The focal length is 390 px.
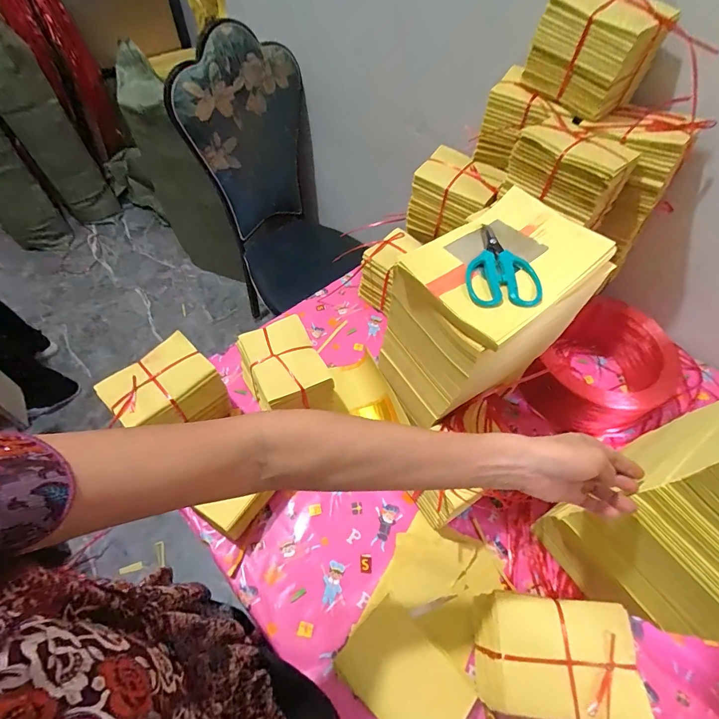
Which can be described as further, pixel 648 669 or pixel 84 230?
pixel 84 230

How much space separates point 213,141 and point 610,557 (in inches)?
57.90

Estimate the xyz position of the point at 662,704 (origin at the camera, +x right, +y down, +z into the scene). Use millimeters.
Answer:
(415, 473, 540)

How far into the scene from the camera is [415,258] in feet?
1.573

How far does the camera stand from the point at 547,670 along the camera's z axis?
461 mm

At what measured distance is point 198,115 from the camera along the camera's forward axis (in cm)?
119.9

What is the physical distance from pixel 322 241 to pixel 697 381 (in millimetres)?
1381

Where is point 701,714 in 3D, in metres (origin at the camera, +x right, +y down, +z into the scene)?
(0.467, 0.484, 0.538)

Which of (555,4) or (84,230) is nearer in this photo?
(555,4)

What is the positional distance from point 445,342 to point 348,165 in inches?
51.01

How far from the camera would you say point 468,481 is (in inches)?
14.05

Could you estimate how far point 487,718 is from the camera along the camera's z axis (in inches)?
20.93

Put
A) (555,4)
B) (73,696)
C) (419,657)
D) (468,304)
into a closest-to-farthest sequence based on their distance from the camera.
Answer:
(73,696) → (468,304) → (419,657) → (555,4)

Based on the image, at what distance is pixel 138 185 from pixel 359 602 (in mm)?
2432

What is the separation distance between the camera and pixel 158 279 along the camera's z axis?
79.52 inches

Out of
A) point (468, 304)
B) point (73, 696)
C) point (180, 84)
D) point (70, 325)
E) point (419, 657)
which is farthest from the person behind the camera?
point (70, 325)

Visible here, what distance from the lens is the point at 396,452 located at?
333 mm

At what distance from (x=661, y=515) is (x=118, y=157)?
2.658 m

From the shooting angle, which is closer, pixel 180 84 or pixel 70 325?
pixel 180 84

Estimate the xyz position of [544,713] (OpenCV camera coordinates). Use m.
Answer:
(0.206, 0.396, 0.440)

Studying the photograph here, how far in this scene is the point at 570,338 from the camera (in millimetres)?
859

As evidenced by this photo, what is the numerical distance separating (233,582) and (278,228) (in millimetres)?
1343

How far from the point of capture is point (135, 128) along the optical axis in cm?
179.0
